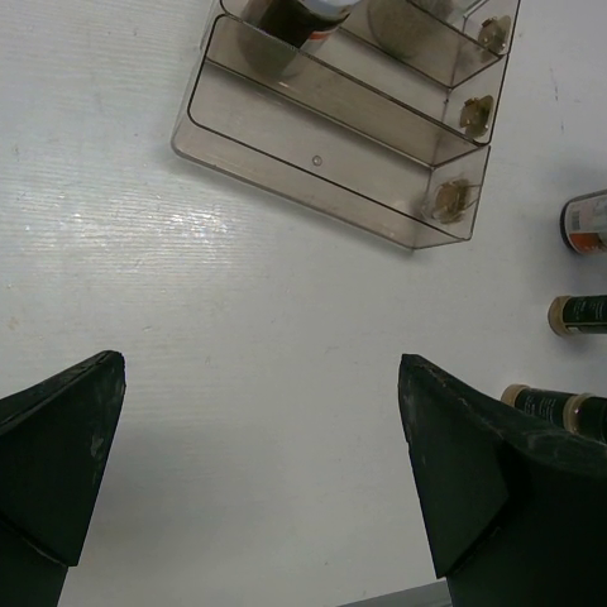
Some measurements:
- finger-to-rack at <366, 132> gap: 0.329 m
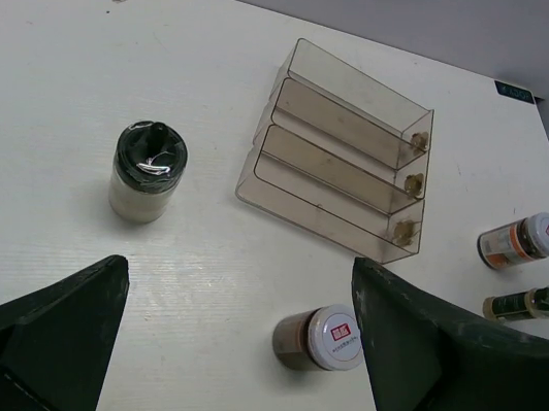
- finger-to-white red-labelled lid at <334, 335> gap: 0.257 m
